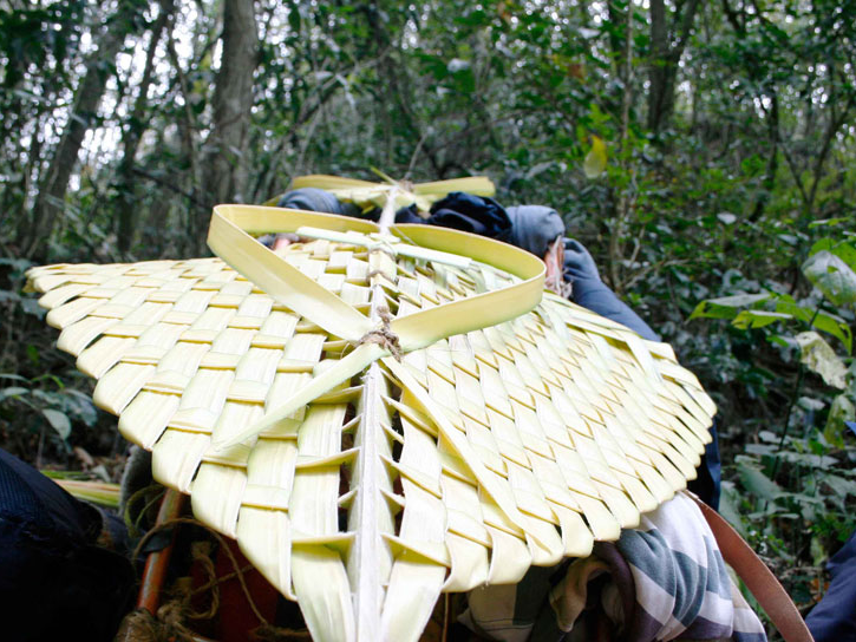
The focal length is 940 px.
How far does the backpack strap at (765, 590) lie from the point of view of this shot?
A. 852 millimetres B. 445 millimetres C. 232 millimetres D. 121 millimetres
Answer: A
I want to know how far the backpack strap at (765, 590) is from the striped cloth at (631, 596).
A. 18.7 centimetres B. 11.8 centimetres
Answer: A
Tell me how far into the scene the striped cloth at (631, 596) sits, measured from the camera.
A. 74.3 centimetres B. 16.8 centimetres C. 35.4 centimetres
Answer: A
